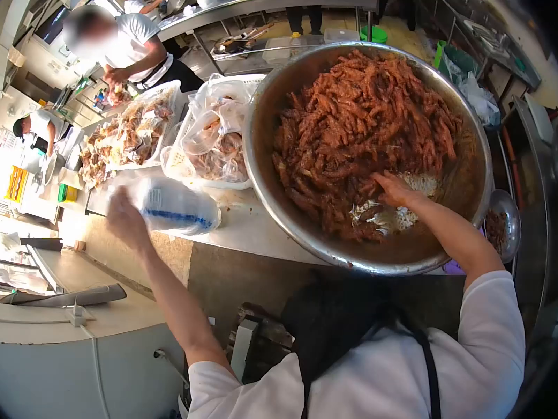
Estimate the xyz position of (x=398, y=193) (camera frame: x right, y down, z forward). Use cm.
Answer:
(29.1, -3.5, 45.9)

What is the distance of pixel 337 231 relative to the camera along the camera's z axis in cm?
53.2

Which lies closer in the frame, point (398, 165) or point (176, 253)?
point (398, 165)

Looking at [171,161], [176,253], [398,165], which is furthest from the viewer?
[176,253]

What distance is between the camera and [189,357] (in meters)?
0.305

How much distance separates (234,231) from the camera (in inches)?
26.91

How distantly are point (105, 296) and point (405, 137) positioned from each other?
62.23 inches

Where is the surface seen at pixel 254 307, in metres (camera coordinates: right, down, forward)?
(-0.147, 0.621, 1.254)

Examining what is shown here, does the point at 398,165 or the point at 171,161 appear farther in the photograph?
the point at 171,161

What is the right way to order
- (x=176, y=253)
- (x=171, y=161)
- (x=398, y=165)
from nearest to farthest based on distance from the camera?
(x=398, y=165), (x=171, y=161), (x=176, y=253)

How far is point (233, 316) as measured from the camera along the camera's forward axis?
4.469ft

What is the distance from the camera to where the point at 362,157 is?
1.781 ft

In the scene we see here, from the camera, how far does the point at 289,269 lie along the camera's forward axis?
4.601 ft

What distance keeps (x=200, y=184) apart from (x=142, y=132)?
374 millimetres

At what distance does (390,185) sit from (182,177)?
594 mm

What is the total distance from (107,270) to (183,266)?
43.16 inches

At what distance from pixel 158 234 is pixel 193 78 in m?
1.405

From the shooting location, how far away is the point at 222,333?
52.14 inches

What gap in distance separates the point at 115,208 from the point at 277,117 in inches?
19.66

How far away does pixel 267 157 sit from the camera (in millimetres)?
548

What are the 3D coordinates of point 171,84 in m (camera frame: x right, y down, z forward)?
(-0.471, -0.566, 0.757)

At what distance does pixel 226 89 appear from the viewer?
61.4cm
